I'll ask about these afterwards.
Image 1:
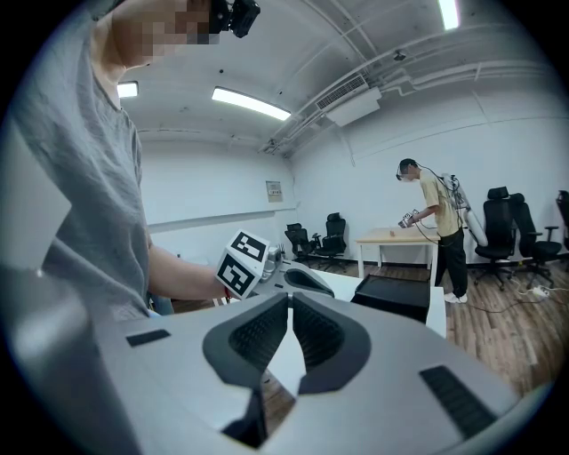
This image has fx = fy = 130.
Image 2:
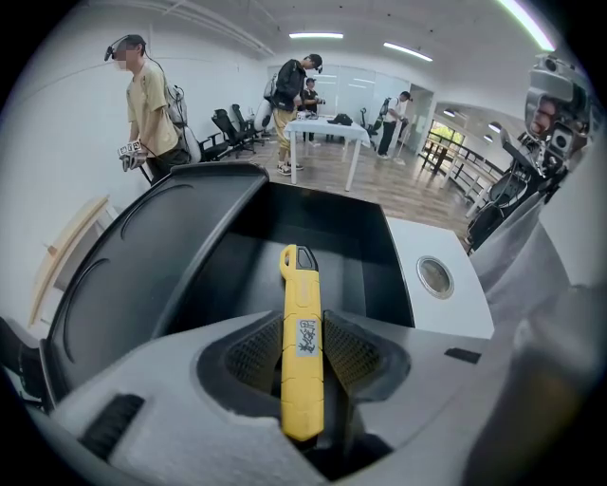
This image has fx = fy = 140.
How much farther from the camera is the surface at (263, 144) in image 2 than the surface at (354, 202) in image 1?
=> 0.77 m
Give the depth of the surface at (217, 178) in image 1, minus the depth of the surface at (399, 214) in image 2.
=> 0.92 m
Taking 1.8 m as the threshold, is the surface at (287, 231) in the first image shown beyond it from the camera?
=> yes
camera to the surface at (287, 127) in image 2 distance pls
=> approximately 1.25 m
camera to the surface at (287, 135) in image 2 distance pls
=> approximately 1.31 m
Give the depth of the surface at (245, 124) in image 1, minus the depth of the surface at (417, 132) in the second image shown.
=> -1.41 m
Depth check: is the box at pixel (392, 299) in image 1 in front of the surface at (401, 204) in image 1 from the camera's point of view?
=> yes
